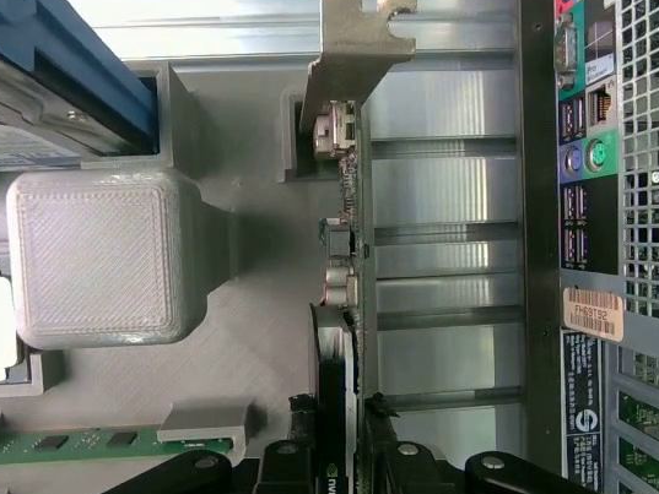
Pixel (652, 264) — depth?
16.3 cm.

How far away from the viewer does pixel (4, 327) sit?
19.0 cm.

So how far is pixel (347, 427) from pixel (652, 264)?
11.6 cm.

From this vantage point, how far off is pixel (347, 427)?
13.8 cm.

closer one? pixel (463, 211) / pixel (91, 267)
Pixel (91, 267).

